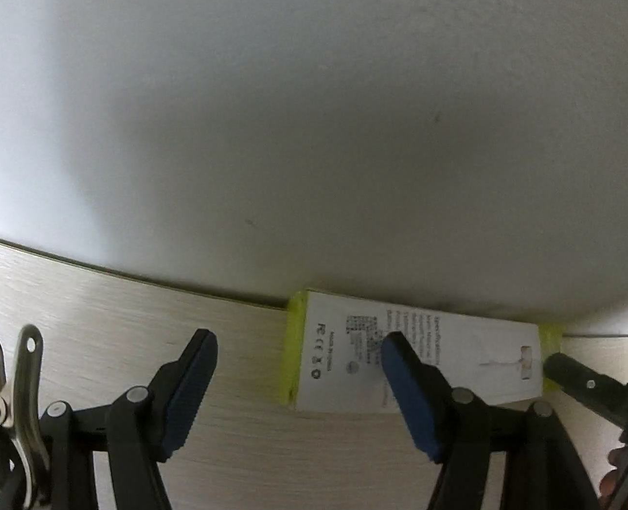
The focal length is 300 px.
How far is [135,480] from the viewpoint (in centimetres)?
4.0

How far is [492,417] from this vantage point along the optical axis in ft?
0.224

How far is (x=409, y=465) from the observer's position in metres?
0.158

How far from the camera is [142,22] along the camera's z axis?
49 mm

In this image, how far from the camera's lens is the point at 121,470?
42 mm

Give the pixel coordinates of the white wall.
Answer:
(310, 119)

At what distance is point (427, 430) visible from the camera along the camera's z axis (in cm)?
7.1
